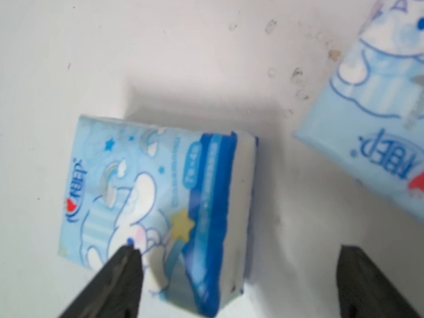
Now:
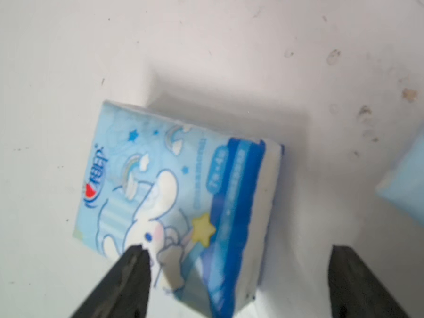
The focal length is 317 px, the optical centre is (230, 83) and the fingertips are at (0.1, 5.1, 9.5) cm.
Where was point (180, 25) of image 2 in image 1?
[138, 9]
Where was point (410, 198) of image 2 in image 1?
[316, 134]
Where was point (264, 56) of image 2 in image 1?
[212, 31]
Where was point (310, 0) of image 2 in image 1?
out of view
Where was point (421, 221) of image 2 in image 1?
[325, 153]
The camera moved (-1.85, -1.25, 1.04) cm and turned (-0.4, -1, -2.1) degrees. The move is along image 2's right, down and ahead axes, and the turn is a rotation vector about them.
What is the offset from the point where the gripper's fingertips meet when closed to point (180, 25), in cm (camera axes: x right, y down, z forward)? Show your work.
Match in image 1: (138, 9)
Lens distortion: small
Without the rotation = (138, 9) rotated by (0.4, 1, 2.1) degrees = (147, 4)
Shift in x = 147 − 180 = -33 px
Pixels from centre = 147 − 230 = -83 px
Depth = (focal length × move right − pixels from centre × move ahead) / shift = (317 × (-1.85) − (-83) × 1.04) / (-33) = (-586.45 − (-86.32)) / (-33) = -500.13 / (-33) = 15.2 cm
Right of the camera ≈ -2.4 cm
Down from the camera ≈ -2.6 cm
Offset = (right, down, depth) − fingertips = (-2.4, -2.6, 15.2) − (0.1, 5.1, 9.5) = (-2.5, -7.7, 5.7) cm
Is that point where the fingertips would close? no
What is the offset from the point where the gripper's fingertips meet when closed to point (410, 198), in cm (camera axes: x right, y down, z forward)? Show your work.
Match in image 1: (316, 134)
Lens distortion: small
Without the rotation = (316, 134) rotated by (0.4, 1, 2.1) degrees = (320, 135)
Shift in x = 320 − 410 = -90 px
Pixels from centre = 320 − 230 = 90 px
Depth = (focal length × move right − pixels from centre × move ahead) / shift = (317 × (-1.85) − 90 × 1.04) / (-90) = (-586.45 − 93.6) / (-90) = -680.05 / (-90) = 7.6 cm
Right of the camera = (x − centre x) × depth / focal length = (410 − 230) × 7.6 / 317 = 4.3 cm
Down from the camera = (y − centre y) × depth / focal length = (198 − 83) × 7.6 / 317 = 2.8 cm
Offset = (right, down, depth) − fingertips = (4.3, 2.8, 7.6) − (0.1, 5.1, 9.5) = (4.2, -2.3, -1.9) cm
Is that point where the fingertips would close? no
